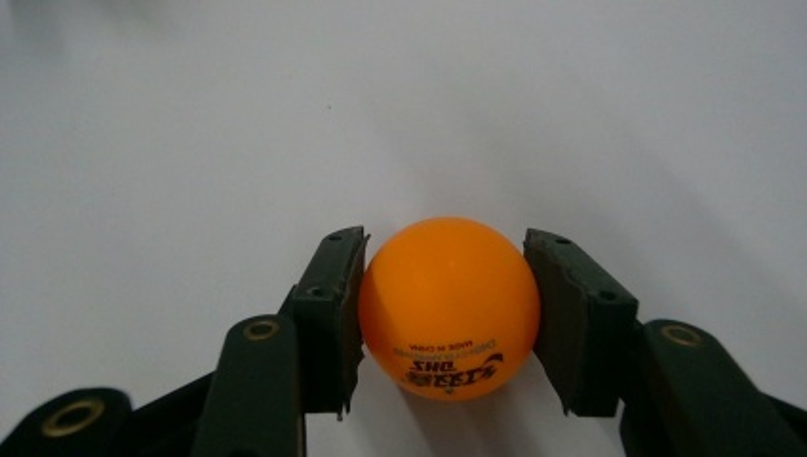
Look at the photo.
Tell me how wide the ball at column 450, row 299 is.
3.2 centimeters
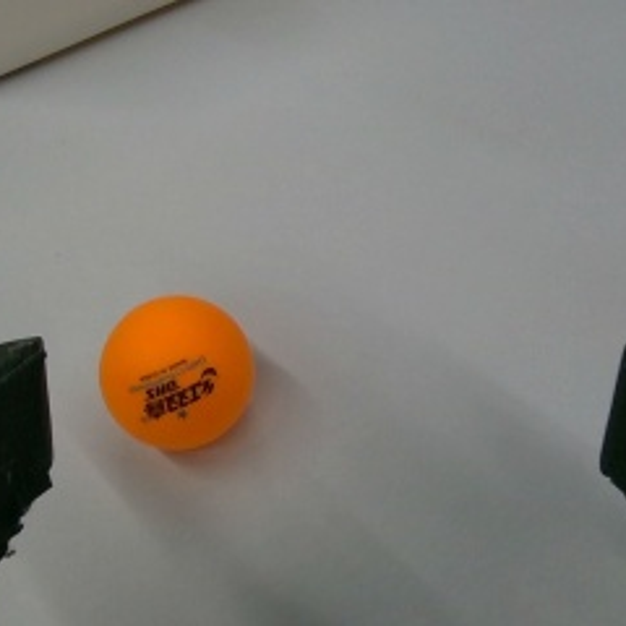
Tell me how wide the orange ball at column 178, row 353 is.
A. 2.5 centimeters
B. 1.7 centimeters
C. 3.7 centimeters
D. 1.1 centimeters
C
